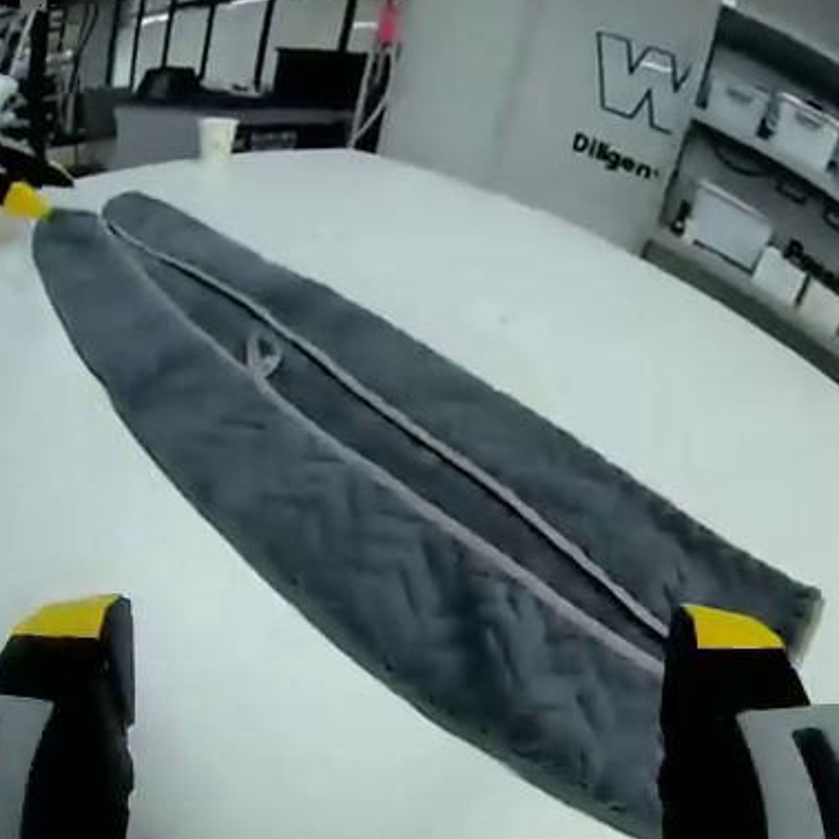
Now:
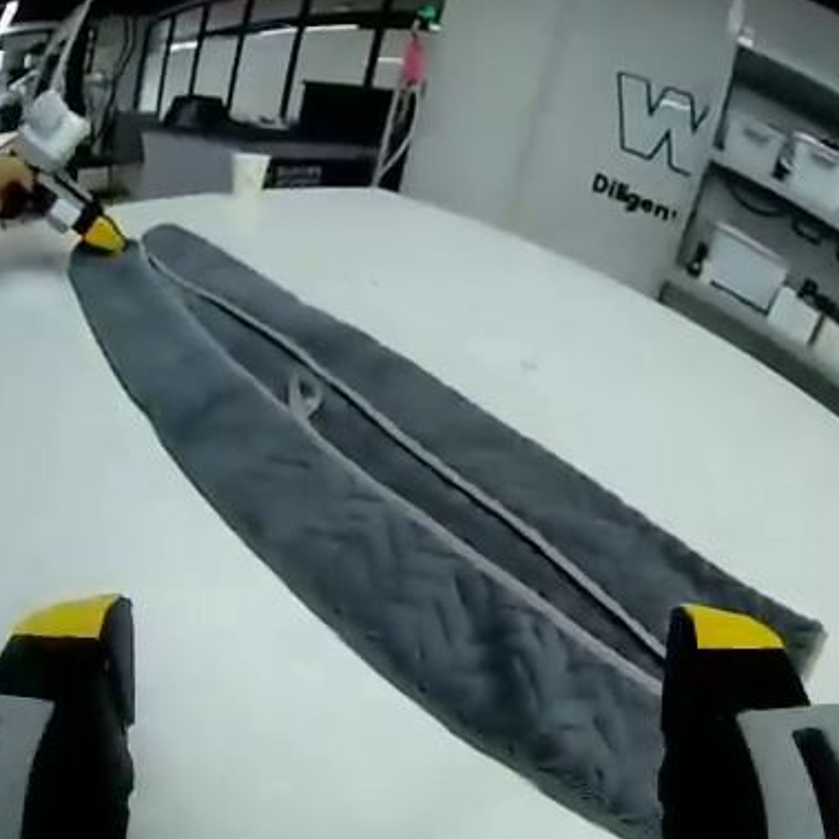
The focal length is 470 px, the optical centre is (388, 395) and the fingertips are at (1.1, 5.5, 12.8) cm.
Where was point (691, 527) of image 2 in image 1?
[677, 486]
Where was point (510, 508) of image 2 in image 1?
[482, 466]
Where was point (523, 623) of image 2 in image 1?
[497, 591]
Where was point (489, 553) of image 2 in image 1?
[460, 516]
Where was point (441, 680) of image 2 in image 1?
[408, 656]
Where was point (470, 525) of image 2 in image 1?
[438, 485]
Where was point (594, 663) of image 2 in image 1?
[576, 634]
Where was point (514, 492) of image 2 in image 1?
[487, 448]
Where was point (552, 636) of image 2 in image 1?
[528, 605]
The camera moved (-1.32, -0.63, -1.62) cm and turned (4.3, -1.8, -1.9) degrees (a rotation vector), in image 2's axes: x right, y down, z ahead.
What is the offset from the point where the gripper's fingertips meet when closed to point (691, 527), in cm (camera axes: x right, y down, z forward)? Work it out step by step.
Match in image 1: (677, 486)
Lens distortion: too large to triangulate
Depth by eye: about 28.1 cm
Right of the camera: about 22.1 cm
Down from the camera: about 9.6 cm
From the fingertips = (right, down, depth) - fingertips = (22.1, 9.6, 28.1) - (1.1, 5.5, 12.8) = (21.0, 4.1, 15.3) cm
Would the fingertips close on that exact spot? no
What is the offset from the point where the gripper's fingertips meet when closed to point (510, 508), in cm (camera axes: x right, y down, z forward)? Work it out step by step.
Match in image 1: (482, 466)
Lens distortion: too large to triangulate
Depth by eye: about 25.7 cm
Right of the camera: about 7.0 cm
Down from the camera: about 6.4 cm
From the fingertips = (right, down, depth) - fingertips = (7.0, 6.4, 25.7) - (1.1, 5.5, 12.8) = (5.9, 0.9, 12.9) cm
Would the fingertips close on that exact spot? no
